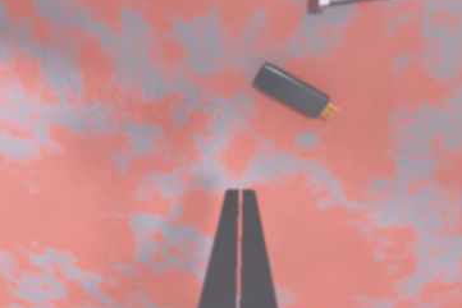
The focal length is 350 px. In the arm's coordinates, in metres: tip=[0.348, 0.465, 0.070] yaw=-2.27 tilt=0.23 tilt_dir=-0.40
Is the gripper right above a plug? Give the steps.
Plug: at (295, 92)
Spot straight below the gripper: (250, 124)
Offset right in the picture ~ 0.021 m
Offset up in the picture ~ 0.020 m
Picture right, in the arm's axes = (cos(yaw), sin(yaw)) = (cos(-2.27), sin(-2.27)) = (-0.644, -0.765)
Picture up, in the arm's axes = (-sin(yaw), cos(yaw)) = (0.765, -0.644)
Move = offset right * picture right + offset up * picture up = 0.021 * (-0.644, -0.765) + 0.020 * (0.765, -0.644) = (0.002, -0.029) m
Goal = tip + move = (0.348, 0.465) + (0.002, -0.029) = (0.350, 0.436) m
Distance to move = sqrt(0.002**2 + (-0.029)**2) = 0.029 m
Lined up (within 0.02 m)? 0.029 >= 0.02, so no
